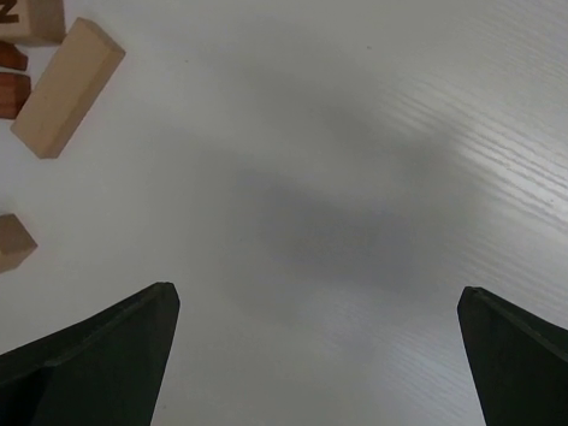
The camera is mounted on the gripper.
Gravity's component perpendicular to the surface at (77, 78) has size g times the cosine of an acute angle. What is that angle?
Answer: 3 deg.
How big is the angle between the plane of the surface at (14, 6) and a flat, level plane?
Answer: 0 deg.
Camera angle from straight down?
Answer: 19 deg.
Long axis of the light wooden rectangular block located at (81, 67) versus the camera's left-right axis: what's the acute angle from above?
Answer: 49 deg.
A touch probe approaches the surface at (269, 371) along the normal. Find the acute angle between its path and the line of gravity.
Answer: 0 deg.
